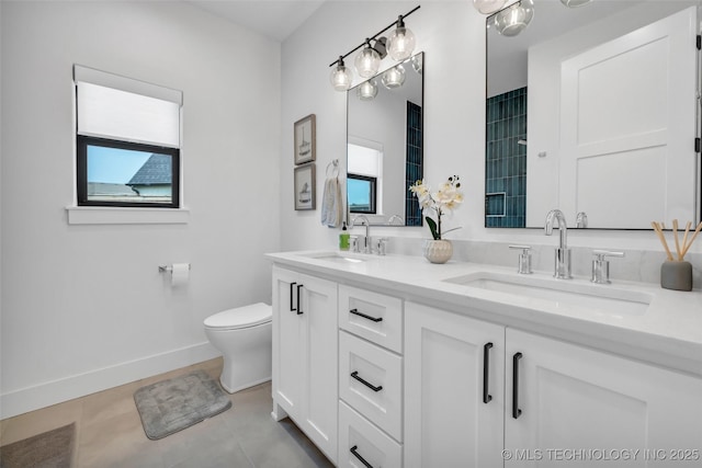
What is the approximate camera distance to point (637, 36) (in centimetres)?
99

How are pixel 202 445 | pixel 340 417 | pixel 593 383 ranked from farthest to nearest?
pixel 202 445 > pixel 340 417 > pixel 593 383

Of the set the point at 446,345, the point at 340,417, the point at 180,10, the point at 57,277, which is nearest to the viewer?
the point at 446,345

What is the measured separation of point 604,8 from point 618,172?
574mm

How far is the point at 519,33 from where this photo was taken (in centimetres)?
127

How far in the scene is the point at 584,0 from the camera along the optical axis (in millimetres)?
1111

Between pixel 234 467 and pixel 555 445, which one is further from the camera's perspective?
pixel 234 467

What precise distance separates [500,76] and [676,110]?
0.59 meters

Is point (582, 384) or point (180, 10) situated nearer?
point (582, 384)

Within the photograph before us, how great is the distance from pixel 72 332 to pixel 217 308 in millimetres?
864

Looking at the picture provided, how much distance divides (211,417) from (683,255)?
2123 millimetres

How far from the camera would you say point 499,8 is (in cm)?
124

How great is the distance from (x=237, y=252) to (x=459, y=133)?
194 centimetres

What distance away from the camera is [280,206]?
282 centimetres

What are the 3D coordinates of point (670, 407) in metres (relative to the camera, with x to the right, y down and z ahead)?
(0.54, 0.29, 0.52)

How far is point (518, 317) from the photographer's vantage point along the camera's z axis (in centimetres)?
69

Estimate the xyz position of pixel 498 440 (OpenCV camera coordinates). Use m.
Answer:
(0.35, 0.50, 0.75)

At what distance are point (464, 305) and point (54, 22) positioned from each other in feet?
8.86

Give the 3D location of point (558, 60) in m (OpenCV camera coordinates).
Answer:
(0.78, -0.65, 1.17)

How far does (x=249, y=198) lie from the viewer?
264cm

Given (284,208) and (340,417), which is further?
(284,208)

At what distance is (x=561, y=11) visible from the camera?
117 cm

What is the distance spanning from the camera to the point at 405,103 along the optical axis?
173 cm
